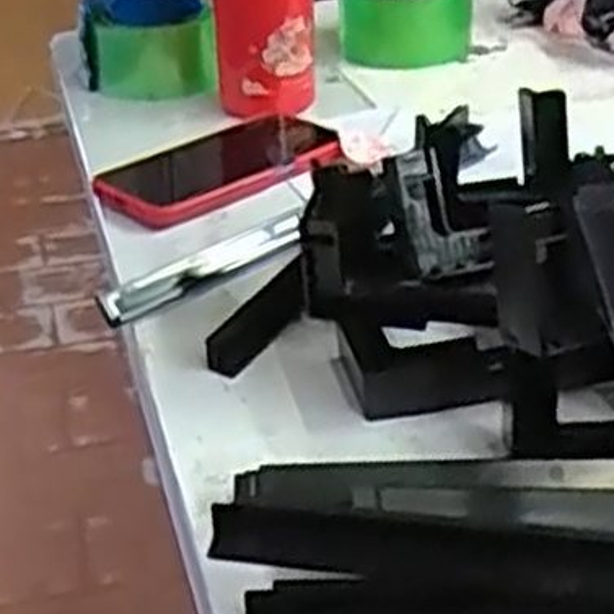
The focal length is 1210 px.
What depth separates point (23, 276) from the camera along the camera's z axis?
216.7 centimetres

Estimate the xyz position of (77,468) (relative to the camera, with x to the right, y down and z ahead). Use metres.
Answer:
(-0.325, 0.228, 1.712)

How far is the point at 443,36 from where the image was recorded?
95.4cm

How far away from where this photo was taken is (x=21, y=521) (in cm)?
161.8

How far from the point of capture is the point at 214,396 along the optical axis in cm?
56.7

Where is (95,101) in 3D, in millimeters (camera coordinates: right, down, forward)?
(-160, -155, 898)

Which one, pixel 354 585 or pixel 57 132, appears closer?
pixel 354 585

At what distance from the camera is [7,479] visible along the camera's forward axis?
5.532ft

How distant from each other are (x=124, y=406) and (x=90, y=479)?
0.523 feet

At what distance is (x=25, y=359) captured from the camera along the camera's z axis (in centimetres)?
193.3

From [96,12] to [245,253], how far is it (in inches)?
12.99

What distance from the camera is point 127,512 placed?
5.280 ft

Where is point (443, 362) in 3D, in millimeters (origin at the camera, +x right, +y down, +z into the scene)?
(60, 24, 548)

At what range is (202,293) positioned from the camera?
641 millimetres

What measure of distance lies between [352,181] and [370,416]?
0.108m

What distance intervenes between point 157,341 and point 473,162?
26.3cm

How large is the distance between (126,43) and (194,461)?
44.8 cm

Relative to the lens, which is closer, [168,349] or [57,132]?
[168,349]

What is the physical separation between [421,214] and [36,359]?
58.75 inches

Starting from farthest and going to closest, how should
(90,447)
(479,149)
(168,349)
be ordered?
1. (90,447)
2. (479,149)
3. (168,349)

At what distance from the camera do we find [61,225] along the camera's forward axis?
226.5 cm

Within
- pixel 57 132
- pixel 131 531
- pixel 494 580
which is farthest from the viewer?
pixel 57 132

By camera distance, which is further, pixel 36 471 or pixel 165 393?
pixel 36 471
